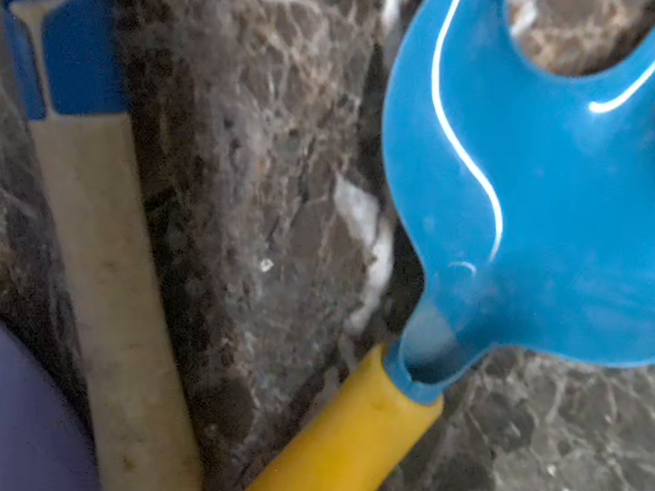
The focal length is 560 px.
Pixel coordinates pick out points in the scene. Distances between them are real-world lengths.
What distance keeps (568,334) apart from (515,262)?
0.049ft

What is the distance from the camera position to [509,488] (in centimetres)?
11.7

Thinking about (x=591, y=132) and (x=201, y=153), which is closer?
(x=591, y=132)

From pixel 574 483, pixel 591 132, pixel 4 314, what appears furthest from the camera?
pixel 4 314

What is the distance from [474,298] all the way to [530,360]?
22 mm

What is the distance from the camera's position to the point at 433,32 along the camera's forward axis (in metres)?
0.091

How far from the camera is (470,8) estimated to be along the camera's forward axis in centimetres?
9.0

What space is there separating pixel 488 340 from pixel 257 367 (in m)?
0.057

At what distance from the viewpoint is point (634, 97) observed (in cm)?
8.5

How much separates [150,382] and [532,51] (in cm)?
9.7

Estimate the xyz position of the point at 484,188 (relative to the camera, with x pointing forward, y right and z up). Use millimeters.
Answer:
(95, 27, 9)

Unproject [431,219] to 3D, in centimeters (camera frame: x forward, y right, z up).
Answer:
(9.7, 1.8, 0.4)

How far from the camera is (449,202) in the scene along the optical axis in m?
0.096

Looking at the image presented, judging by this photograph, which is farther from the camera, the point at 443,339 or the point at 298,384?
the point at 298,384

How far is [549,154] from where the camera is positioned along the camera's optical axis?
9.1 cm

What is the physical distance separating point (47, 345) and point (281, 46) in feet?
0.320

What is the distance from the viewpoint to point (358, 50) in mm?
103

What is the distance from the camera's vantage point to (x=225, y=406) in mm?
137

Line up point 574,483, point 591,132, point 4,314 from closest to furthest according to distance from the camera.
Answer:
point 591,132 → point 574,483 → point 4,314

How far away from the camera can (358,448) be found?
10.5cm

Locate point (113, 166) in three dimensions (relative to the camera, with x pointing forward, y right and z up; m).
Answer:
(0.111, -0.040, 0.014)

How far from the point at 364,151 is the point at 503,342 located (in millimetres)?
42

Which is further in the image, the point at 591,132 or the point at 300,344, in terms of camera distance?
the point at 300,344
